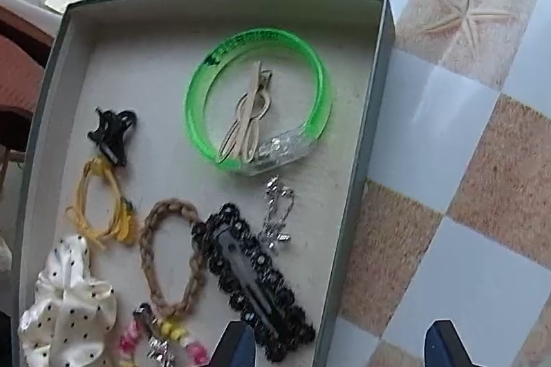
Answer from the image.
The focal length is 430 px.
Looking at a transparency of this image from its reverse side, is the white dotted scrunchie to the right or left?
Right.

Turning the picture 90 degrees anticlockwise into portrait, which half would hold the shallow tray seen at (128, 52), the top or bottom?
Bottom.

Does nudging the white dotted scrunchie toward the right edge of the picture mean closing in on the black hair clip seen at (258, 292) sideways?
Yes.

